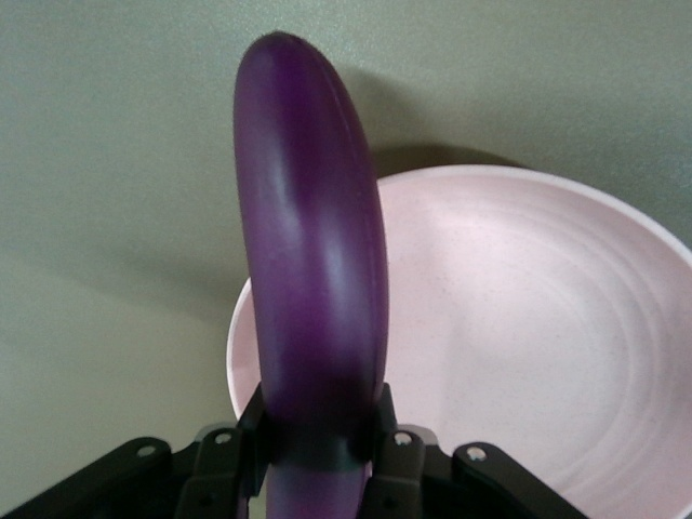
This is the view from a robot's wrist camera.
Given 7 centimetres, is the point at (609, 129) nearer the camera than that? (yes/no) No.
how far away is the point at (124, 330) from the camera in this shot About 22.3 centimetres.
Of the point at (396, 296) and the point at (281, 68), which is a longer way from the camera? The point at (396, 296).
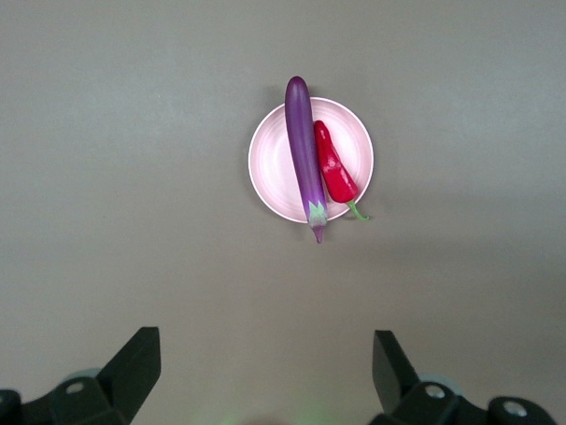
Given 7 centimetres, is the point at (467, 417) nearer the camera than that? (yes/no) No.
how far away is the point at (188, 417) from the camera in this shot About 68.7 centimetres.
Of the point at (140, 374) and the point at (280, 209), which is a longer way from the camera? The point at (280, 209).
